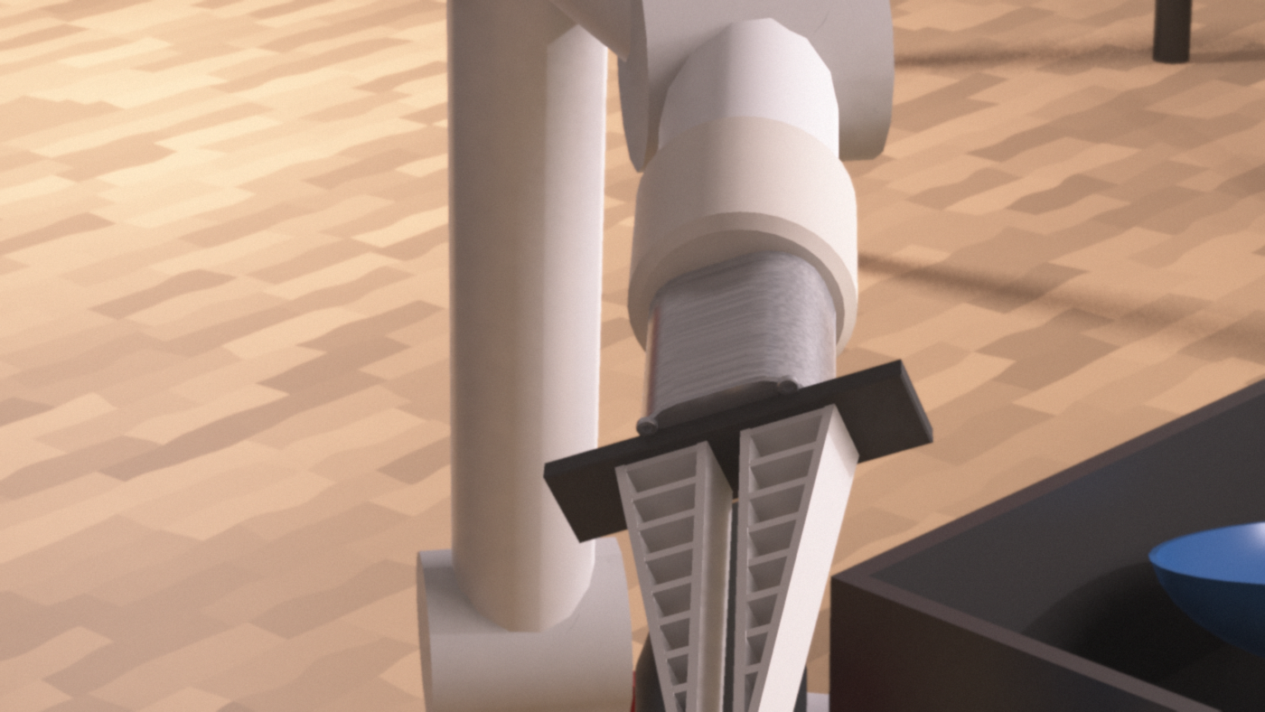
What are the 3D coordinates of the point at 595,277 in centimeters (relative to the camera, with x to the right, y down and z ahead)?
(-1.1, -2.3, 92.8)

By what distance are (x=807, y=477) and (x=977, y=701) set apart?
0.501 m

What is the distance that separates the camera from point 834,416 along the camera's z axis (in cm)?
68.2

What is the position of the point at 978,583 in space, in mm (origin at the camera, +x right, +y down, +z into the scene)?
(139, 91, 1242)

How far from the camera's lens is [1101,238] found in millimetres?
1941

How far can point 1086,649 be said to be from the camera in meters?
1.311

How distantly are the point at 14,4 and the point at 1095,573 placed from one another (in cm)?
146.6

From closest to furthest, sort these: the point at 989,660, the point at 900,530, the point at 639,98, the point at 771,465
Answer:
the point at 771,465 → the point at 639,98 → the point at 989,660 → the point at 900,530

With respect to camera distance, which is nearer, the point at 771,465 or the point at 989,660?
the point at 771,465

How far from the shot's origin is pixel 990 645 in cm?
113.7

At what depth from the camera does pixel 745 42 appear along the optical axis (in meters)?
0.794

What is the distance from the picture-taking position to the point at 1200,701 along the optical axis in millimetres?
1341

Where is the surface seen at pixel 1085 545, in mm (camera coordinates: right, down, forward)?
(189, 79, 1291)

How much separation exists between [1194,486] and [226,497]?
506mm

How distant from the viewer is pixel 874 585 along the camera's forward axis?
1.180m

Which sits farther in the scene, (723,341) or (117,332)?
(117,332)

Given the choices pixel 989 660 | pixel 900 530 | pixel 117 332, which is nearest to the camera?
pixel 989 660

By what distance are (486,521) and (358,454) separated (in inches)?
26.09

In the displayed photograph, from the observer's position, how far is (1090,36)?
7.873ft

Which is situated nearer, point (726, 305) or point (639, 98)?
point (726, 305)

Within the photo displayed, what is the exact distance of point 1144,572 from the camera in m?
1.329

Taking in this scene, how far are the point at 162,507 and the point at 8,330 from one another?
29.2cm

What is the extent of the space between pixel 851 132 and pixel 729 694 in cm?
28.8
